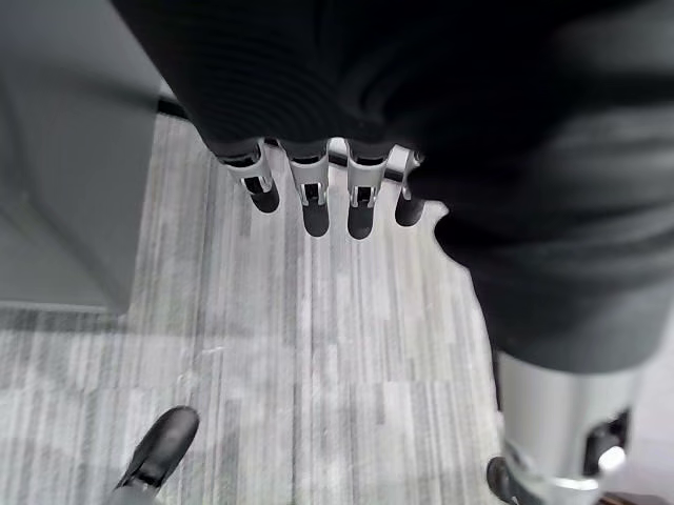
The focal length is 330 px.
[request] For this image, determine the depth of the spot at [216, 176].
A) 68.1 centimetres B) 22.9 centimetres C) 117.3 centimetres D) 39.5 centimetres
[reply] A) 68.1 centimetres
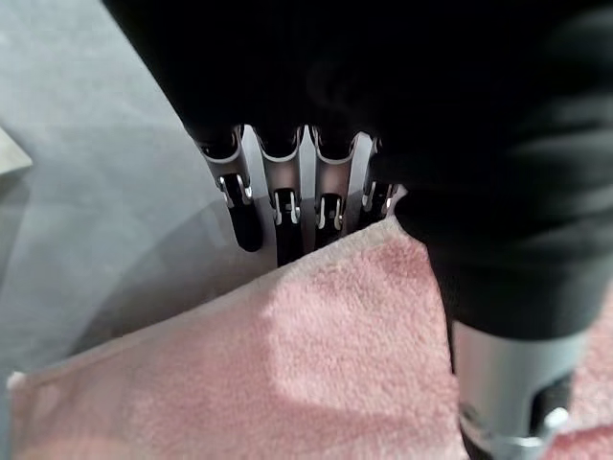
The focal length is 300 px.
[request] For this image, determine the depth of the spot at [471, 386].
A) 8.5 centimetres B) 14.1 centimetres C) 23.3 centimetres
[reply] A) 8.5 centimetres
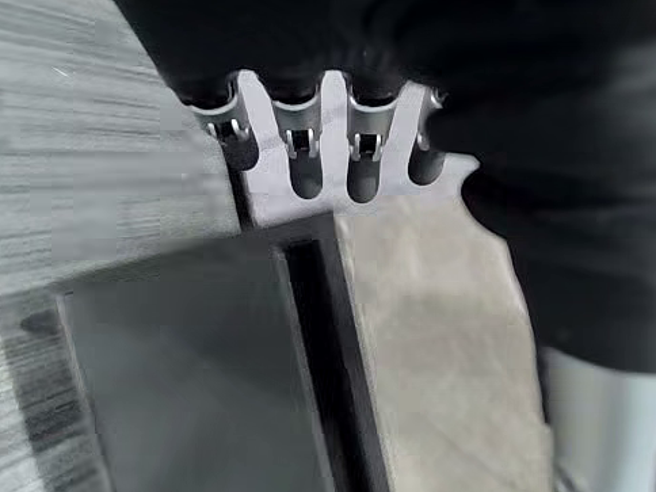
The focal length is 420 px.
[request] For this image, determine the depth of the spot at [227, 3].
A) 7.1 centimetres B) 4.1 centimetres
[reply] A) 7.1 centimetres
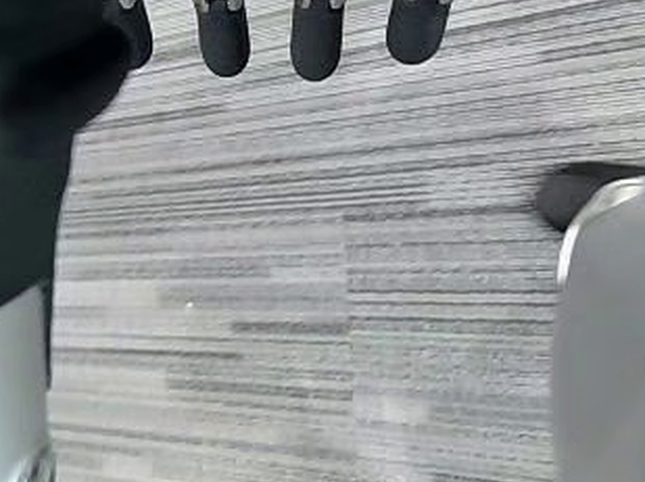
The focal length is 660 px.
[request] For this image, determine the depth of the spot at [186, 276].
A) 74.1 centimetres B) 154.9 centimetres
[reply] A) 74.1 centimetres
